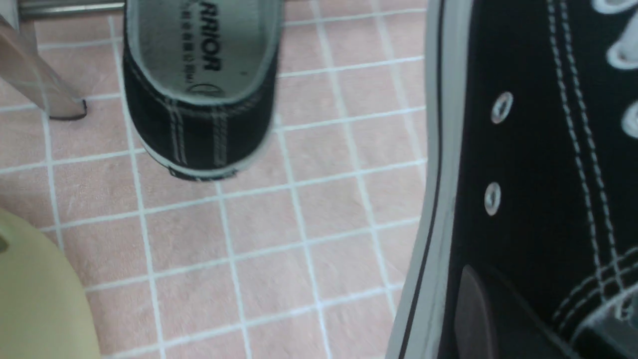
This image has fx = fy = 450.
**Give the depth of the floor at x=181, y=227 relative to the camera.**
The floor at x=181, y=227 sits about 286 millimetres away.

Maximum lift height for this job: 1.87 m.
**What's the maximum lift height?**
The maximum lift height is 1.87 m.

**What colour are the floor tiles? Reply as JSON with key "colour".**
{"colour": "pink"}

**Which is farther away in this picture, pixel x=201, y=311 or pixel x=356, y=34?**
Pixel x=356, y=34 is further away.

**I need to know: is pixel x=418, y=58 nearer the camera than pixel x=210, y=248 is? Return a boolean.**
false

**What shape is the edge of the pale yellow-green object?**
Rounded, curved outline

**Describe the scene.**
A close-up view looks down at a pinkish tiled floor with pale grout lines. A black shoe with a light insole is at the top, and a large black item with metal eyelets and white stitching fills the right side. Part of a pale yellow-green rounded object and some metal tubing show on the left.

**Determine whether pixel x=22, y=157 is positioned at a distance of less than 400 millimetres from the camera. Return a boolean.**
true

